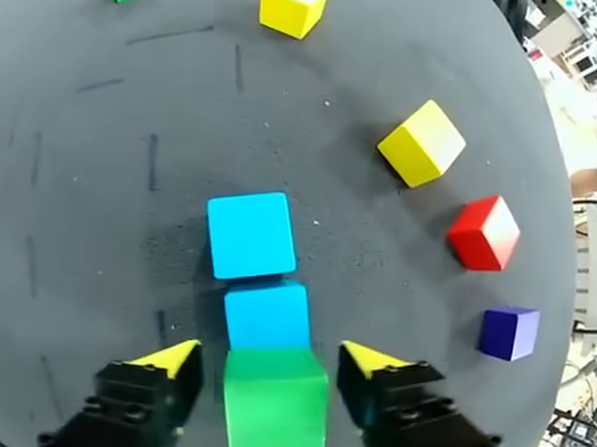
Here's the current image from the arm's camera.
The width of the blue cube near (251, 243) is 0.030 m.
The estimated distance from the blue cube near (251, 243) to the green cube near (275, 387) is 0.051 m.
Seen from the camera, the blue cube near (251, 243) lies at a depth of 0.101 m.
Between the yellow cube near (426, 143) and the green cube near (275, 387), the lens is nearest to the green cube.
